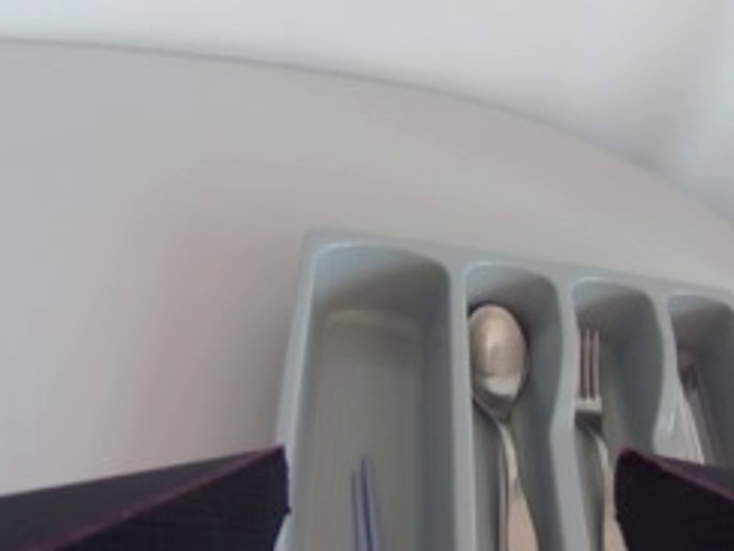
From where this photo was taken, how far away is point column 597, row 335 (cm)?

It's 41.0 cm away.

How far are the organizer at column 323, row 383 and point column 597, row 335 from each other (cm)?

roughly 17.2 cm

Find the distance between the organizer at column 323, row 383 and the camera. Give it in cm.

About 38.9 cm from the camera.

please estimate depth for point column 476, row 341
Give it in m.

The depth is 0.398 m.

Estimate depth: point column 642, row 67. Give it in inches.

It's roughly 24.0 in from the lens.

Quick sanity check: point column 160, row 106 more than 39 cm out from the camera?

Yes.

